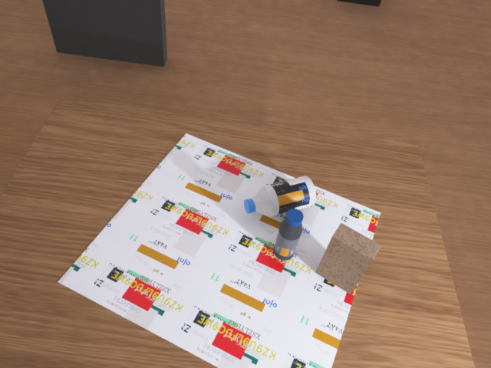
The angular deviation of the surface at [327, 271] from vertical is 0 degrees.
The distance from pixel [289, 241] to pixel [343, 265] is 0.10 meters.
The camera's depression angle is 50 degrees.
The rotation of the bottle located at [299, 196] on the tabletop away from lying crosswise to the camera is 21 degrees.
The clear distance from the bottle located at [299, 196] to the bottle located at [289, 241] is 0.05 meters.
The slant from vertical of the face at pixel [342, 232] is 90 degrees.
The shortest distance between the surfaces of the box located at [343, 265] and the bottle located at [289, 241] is 0.05 meters.
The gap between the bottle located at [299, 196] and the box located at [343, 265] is 0.11 meters.
